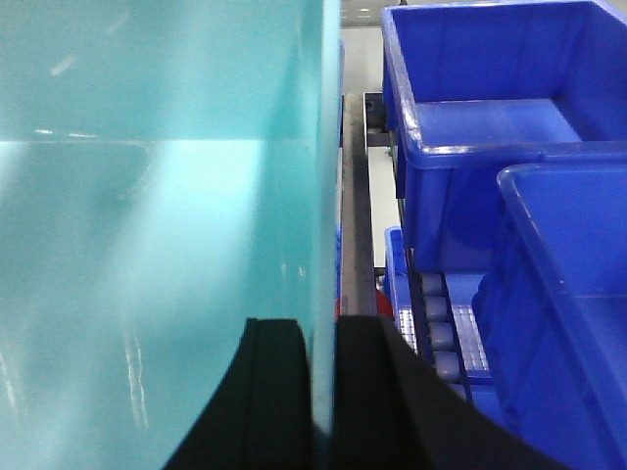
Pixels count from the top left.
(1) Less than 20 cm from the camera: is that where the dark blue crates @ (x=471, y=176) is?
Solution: no
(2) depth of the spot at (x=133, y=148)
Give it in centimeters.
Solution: roughly 25.8 cm
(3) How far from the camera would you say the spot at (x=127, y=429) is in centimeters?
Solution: roughly 20.0 cm
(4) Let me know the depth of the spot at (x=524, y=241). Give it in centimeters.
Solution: roughly 35.0 cm
